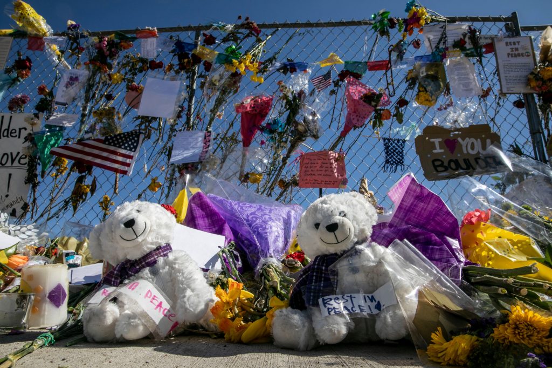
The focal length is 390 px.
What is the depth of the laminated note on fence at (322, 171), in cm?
246.9
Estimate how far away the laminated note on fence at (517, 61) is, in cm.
261.9
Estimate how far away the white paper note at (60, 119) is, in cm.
285.9
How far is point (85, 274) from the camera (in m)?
1.801
